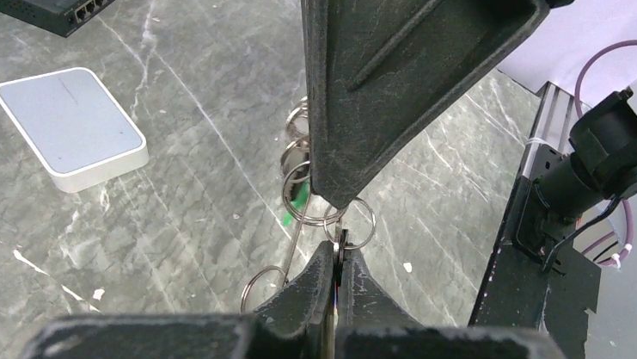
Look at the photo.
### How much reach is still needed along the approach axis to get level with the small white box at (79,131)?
About 0.144 meters.

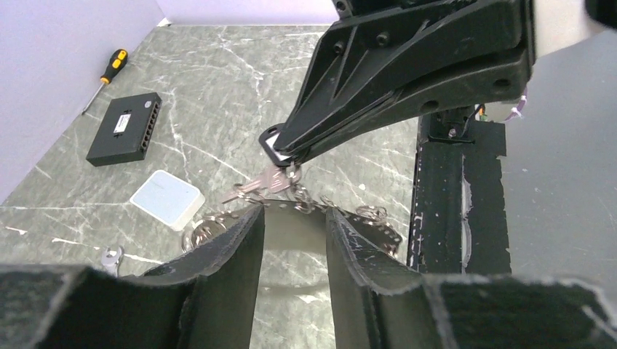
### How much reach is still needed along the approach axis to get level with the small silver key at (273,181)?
About 0.025 meters.

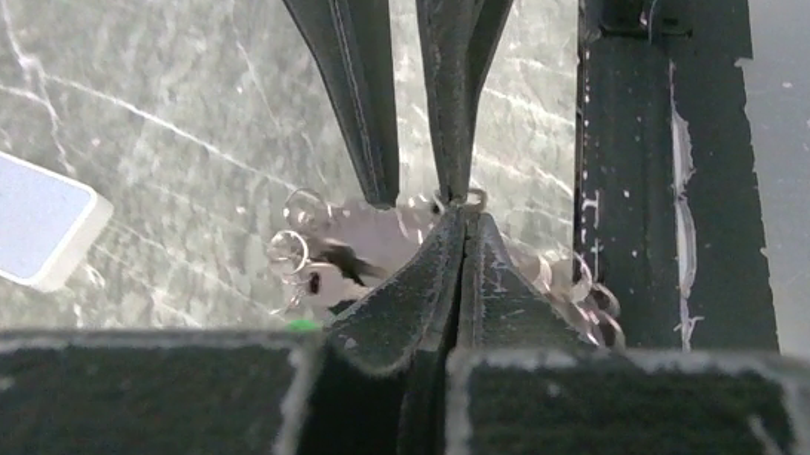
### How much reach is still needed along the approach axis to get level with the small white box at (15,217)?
About 0.140 meters.

